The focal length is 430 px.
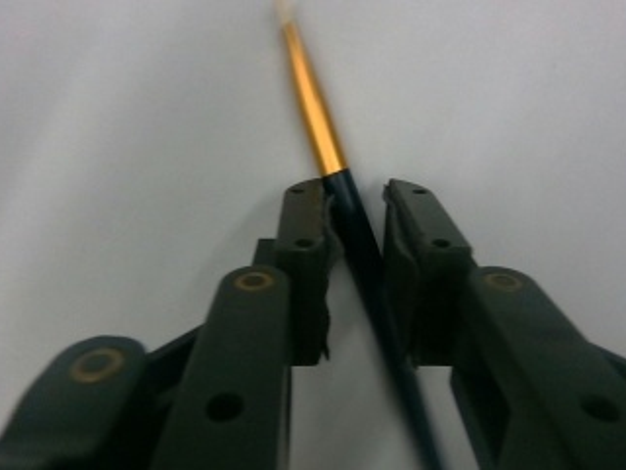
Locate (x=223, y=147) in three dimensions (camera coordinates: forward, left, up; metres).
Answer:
(0.106, 0.022, 0.021)

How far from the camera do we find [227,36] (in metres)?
0.103

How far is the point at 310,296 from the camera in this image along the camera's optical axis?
7.8cm

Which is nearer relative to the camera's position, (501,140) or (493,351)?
(493,351)

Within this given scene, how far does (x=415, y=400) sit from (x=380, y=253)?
0.140 feet

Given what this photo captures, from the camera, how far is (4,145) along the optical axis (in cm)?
10.6

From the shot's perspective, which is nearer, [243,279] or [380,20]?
[243,279]

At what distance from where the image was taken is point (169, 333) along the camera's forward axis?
111mm

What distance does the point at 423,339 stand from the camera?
0.266 feet

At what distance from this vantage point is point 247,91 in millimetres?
104

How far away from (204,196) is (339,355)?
54 mm

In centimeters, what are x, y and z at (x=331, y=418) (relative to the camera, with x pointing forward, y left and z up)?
(11.4, -0.5, -4.9)

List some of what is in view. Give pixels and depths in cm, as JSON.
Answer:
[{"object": "paintbrush", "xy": [357, 218], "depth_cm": 9.8}]

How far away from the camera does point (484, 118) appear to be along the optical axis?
104mm

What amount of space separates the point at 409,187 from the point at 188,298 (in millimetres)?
62

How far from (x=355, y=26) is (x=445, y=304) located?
0.069 metres

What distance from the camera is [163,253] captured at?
10.9cm

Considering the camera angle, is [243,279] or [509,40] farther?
[509,40]
